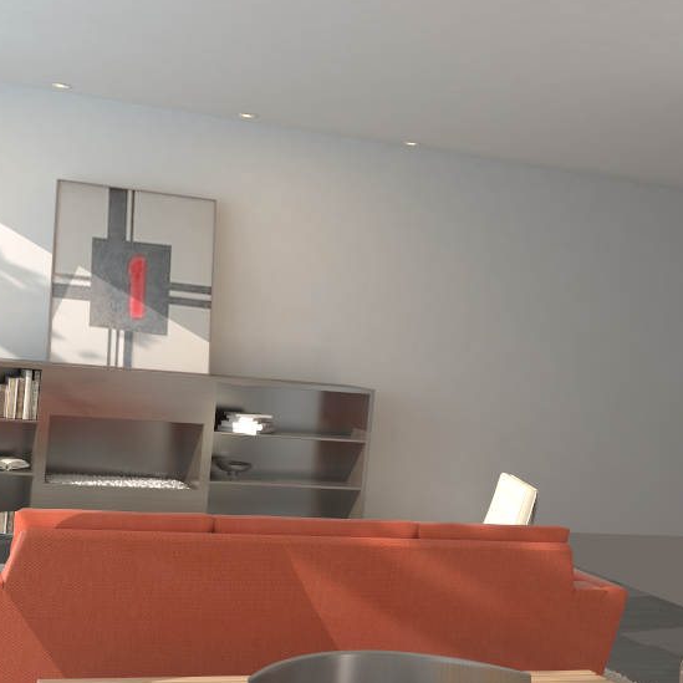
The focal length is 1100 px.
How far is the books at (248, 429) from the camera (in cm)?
826.6
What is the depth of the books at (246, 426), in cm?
826.4
